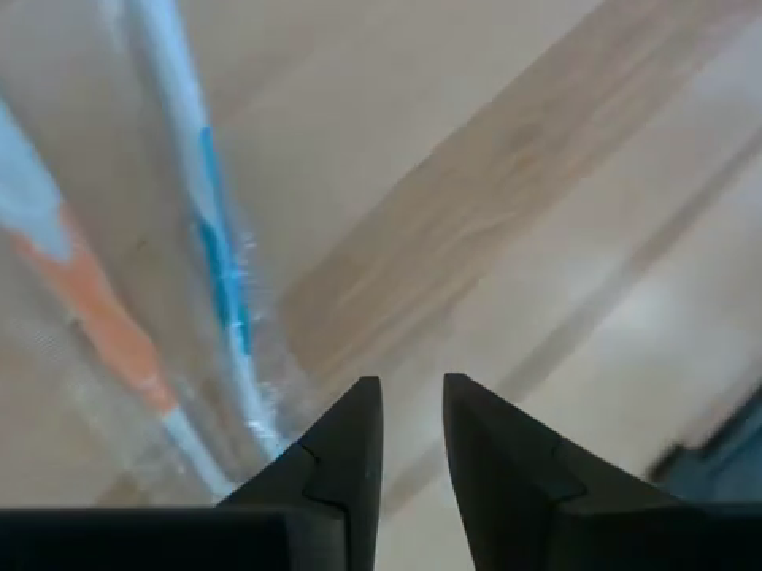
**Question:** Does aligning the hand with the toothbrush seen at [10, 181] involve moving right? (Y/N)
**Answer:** N

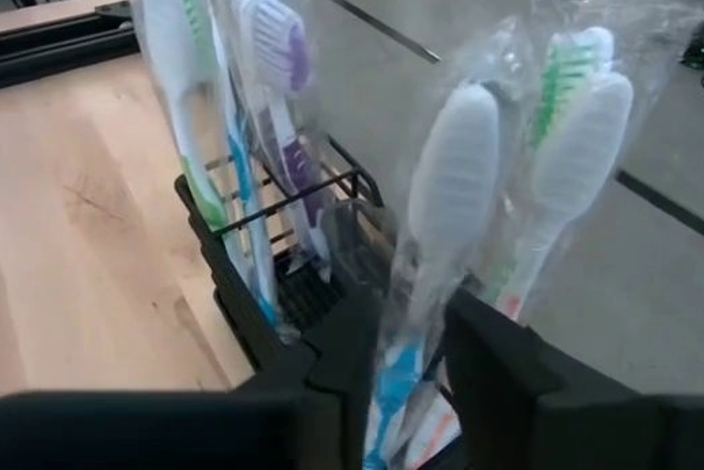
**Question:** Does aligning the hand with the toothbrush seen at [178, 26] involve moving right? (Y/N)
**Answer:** N

